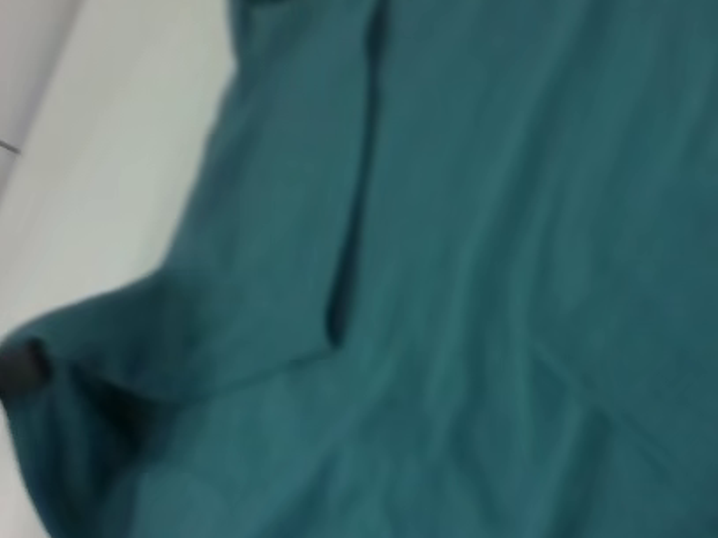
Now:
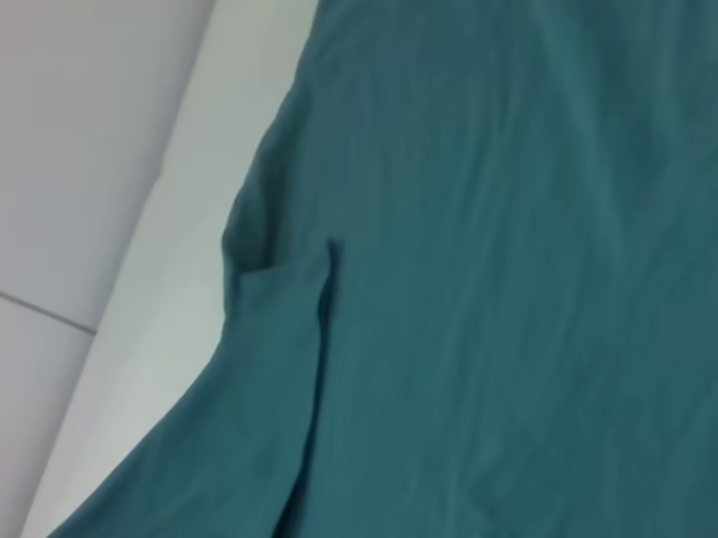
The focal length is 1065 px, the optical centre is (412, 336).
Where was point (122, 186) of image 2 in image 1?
out of view
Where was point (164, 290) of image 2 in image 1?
[104, 122]
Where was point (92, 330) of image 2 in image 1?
[16, 148]
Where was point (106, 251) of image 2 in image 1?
[32, 52]
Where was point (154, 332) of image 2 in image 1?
[90, 175]
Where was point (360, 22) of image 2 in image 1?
out of view
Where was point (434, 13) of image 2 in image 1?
out of view
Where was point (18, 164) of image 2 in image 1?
out of view
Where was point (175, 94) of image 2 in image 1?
out of view
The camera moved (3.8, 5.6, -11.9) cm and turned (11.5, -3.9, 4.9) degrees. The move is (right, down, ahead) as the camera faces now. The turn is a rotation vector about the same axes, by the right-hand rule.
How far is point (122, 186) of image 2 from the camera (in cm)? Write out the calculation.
Match in image 1: out of view, so can't triangulate
Depth ≈ 103.8 cm
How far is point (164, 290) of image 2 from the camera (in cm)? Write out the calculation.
Match in image 1: (104, 122)
Lens distortion: small
With the camera's turn undone = (104, 122) rotated by (-11.5, 3.9, -4.9) degrees = (178, 363)
Shift in y = 363 - 290 = 73 px
Pixels from centre = 363 - 336 = 27 px
Depth = (focal length * move down - pixels from centre * move ahead) / shift = (1065 * 5.6 - 27 * (-11.9)) / 73 = (5964 - (-321.3)) / 73 = 6285.3 / 73 = 86.1 cm
